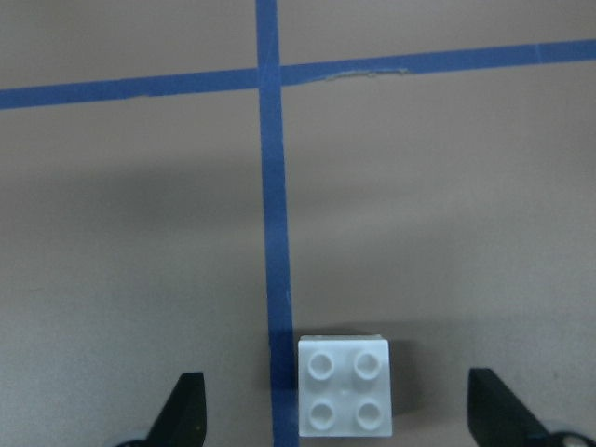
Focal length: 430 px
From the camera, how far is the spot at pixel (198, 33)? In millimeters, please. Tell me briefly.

199 mm from the camera.

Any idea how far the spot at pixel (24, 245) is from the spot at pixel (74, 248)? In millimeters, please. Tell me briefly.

roughly 23 mm

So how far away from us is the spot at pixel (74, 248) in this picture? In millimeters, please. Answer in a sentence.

I'd say 185 mm.

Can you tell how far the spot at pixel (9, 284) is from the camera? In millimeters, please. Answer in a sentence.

It's 184 mm away.

